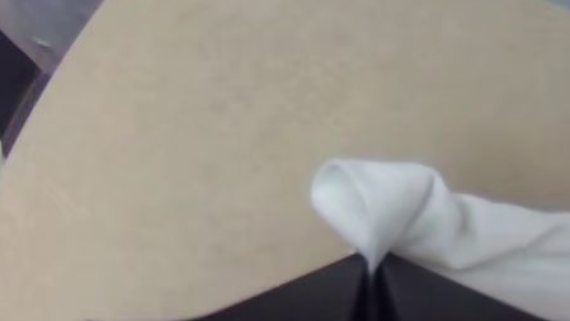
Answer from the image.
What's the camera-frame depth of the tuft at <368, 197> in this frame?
12.4 centimetres
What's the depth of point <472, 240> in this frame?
12.6 centimetres
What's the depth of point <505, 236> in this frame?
12.5 centimetres
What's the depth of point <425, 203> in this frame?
12.5 centimetres
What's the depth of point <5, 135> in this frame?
126.0 centimetres
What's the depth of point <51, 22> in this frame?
70.6 centimetres
